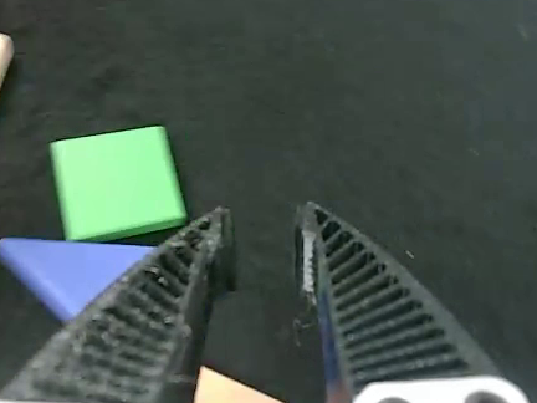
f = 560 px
Compute the norm of the vector from the green square at (117, 185) to the blue triangle at (65, 273). (in millimeters) Digits only.
Answer:
32
how wide the green square is in millimeters? Digits only.
Answer:
37
Report the depth value at the green square. (in millimeters) Digits only.
Answer:
183
